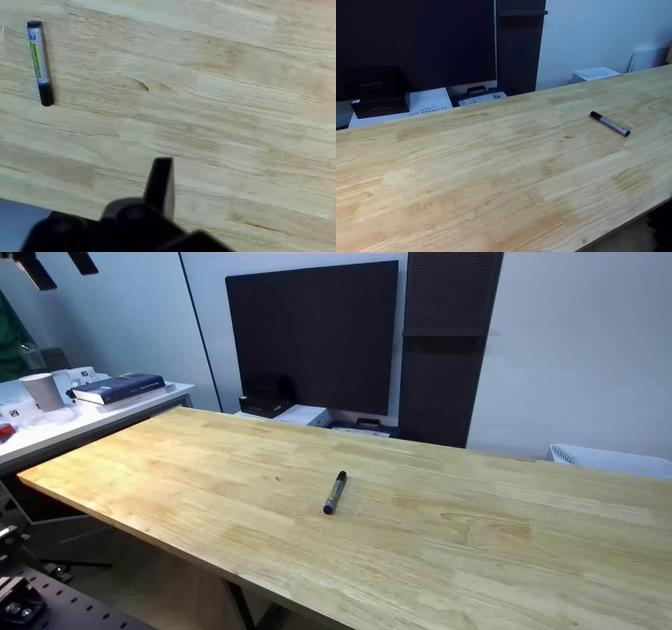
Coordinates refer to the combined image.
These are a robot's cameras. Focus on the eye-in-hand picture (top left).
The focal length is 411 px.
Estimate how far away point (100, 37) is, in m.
0.585
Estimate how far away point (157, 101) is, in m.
0.619
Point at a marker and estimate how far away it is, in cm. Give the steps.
Location: (40, 63)
Opposite edges: (33, 20), (48, 106)
Span in pixels = sqrt((48 - 33)^2 + (106 - 20)^2) = 87 px
Real span ≈ 12.9 cm
Distance = focal length * real span / span in pixels = 411 * 12.9 / 87 = 60.9 cm
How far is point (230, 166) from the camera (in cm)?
65.5
